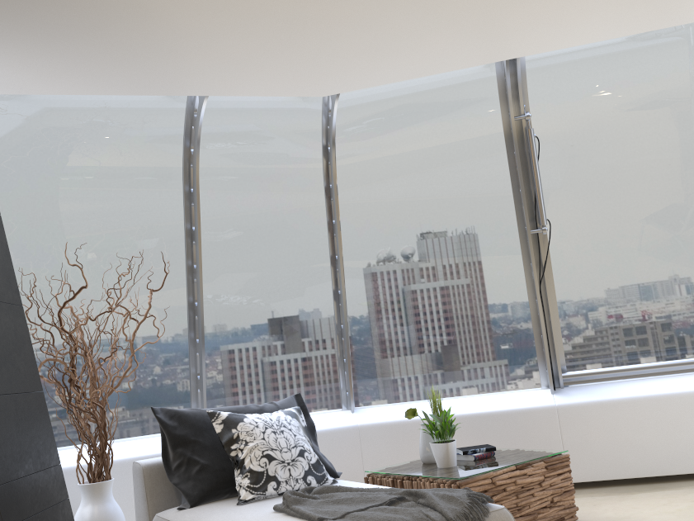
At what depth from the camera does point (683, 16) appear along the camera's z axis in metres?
4.36

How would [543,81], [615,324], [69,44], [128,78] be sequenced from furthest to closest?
1. [615,324]
2. [543,81]
3. [128,78]
4. [69,44]

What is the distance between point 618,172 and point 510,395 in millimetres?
1949

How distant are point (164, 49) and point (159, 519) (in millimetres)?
2572

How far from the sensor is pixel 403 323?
6.24 meters

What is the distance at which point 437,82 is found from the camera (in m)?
5.60

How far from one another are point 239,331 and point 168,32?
2871 millimetres

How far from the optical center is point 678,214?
18.8ft

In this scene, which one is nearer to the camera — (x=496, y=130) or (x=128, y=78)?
(x=128, y=78)

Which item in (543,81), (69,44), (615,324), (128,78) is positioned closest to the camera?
(69,44)

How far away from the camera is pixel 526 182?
583cm

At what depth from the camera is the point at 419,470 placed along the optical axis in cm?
453

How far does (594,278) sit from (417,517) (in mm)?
3478

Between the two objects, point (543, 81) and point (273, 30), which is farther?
point (543, 81)

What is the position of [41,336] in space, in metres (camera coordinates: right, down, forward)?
(-2.30, 0.57, 5.47)

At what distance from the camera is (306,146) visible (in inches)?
235

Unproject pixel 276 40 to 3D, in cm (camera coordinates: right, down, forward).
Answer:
(-39, -121, 399)

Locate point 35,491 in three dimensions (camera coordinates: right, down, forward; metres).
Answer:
(-1.55, 1.15, 3.63)

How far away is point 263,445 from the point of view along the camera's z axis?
159 inches

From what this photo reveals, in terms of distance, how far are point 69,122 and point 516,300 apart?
12.2 ft

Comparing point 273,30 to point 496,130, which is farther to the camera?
point 496,130

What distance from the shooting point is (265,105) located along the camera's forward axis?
5602mm

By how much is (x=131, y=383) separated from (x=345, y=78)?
2.93 m
